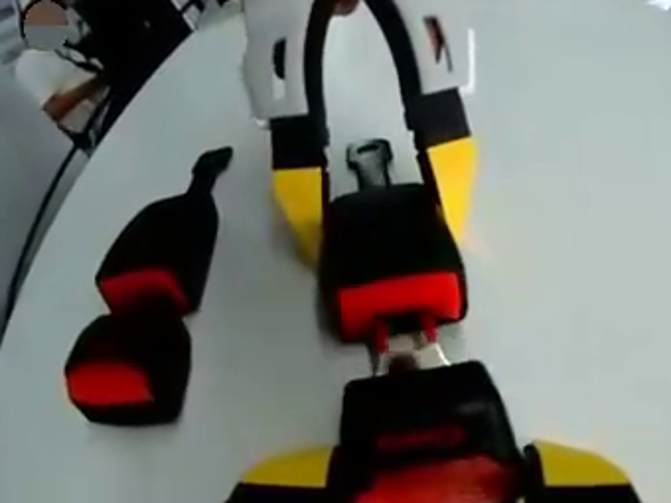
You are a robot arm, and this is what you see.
Distance of the point at [192, 148] from the lens (mm)? No need to be exact. Say it as you would aloud. Three hundred twenty-four millimetres.
Which is nearest the camera out of the point at [488, 58] and the point at [208, 407]? The point at [208, 407].
camera to the point at [83, 300] distance pls
In mm, please. No need to be exact. Say it as you would aloud. Two hundred twelve millimetres.
Distance from camera to the point at [277, 346]: does it exceed 79 millimetres? Answer yes or no. Yes.
So how far is the point at [192, 148] from the point at [129, 133] (mm)? No need to be exact. Say it as you would aloud. One hundred thirty-eight millimetres.
Who's closer to the camera, the point at [129, 133] or the point at [131, 492]? The point at [131, 492].
The point at [208, 407] from the point at [277, 346], distance (mm)? No need to be exact. Say it as you would aloud. Thirty-eight millimetres.
